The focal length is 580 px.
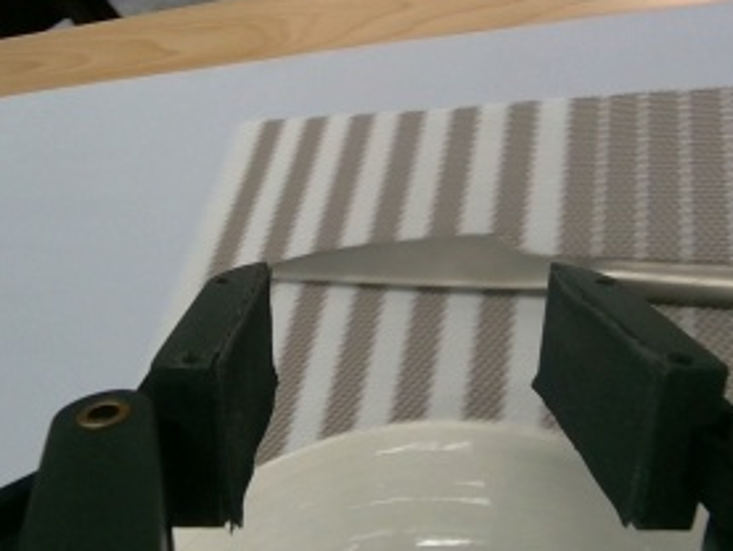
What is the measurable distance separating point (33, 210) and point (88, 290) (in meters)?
0.08

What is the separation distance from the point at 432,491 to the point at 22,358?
0.20 m

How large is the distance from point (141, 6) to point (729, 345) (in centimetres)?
181.3

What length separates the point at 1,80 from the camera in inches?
17.21

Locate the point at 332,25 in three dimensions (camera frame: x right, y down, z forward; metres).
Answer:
(-0.020, -0.142, 0.326)

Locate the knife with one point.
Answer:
(694, 282)

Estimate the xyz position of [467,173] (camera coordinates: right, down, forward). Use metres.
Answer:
(0.038, -0.039, 0.218)

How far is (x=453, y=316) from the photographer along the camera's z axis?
192mm

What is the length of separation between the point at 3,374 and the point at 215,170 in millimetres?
132

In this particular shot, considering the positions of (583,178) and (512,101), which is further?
(512,101)

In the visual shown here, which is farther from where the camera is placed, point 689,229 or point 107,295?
point 107,295

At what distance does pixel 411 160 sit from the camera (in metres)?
0.23

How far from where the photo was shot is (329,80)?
0.889ft

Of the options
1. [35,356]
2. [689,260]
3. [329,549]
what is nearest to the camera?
[329,549]

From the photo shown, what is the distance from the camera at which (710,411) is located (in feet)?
0.23

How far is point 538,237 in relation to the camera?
0.641ft

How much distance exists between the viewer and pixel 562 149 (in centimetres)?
20.9

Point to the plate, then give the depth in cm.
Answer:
(435, 507), 14.5 cm

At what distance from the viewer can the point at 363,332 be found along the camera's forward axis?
20.0 centimetres
